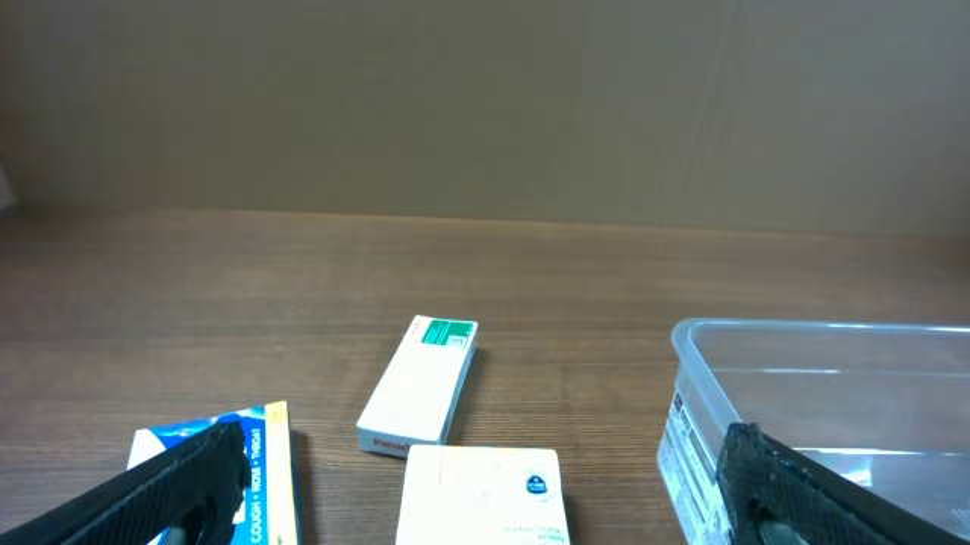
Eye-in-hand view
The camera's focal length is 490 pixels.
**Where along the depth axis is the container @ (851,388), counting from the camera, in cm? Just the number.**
29.7

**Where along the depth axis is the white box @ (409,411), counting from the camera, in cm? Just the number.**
30.0

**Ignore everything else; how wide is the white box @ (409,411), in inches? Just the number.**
2.1

